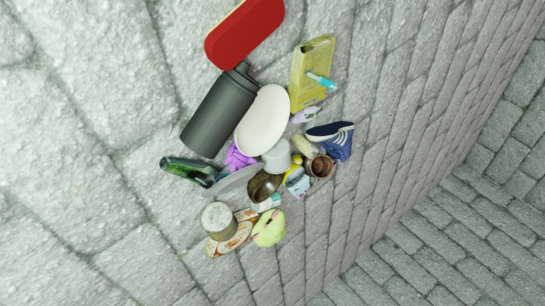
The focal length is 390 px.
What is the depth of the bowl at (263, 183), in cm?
111.9
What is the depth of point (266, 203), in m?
1.192
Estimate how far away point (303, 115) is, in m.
1.014
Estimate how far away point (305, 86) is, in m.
0.931
